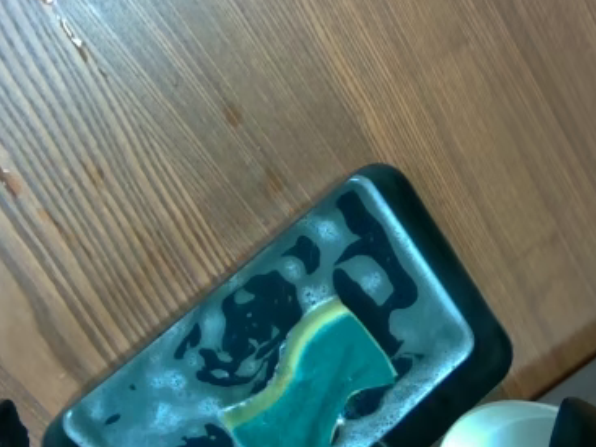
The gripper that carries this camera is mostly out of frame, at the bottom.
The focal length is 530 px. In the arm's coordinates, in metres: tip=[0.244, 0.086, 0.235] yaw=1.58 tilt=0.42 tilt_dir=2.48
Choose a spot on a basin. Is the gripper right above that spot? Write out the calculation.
Basin: at (427, 257)
Where the gripper would land: (182, 245)
Gap right in the image ≈ 0.173 m
Gap up in the image ≈ -0.013 m
Image right, in the arm's axes = (cos(yaw), sin(yaw)) = (cos(1.58), sin(1.58)) = (-0.009, 1.000)
Image up, in the arm's axes = (-sin(yaw), cos(yaw)) = (-1.000, -0.009)
Move = gap right · image right + gap up · image up = 0.173 · (-0.009, 1.000) + (-0.013) · (-1.000, -0.009) = (0.011, 0.173) m
Goal = tip + move = (0.244, 0.086) + (0.011, 0.173) = (0.255, 0.259) m
Length of the move = √(0.011² + 0.173²) = 0.173 m
Lined up (within 0.02 m)? 0.173 ≥ 0.02, so no
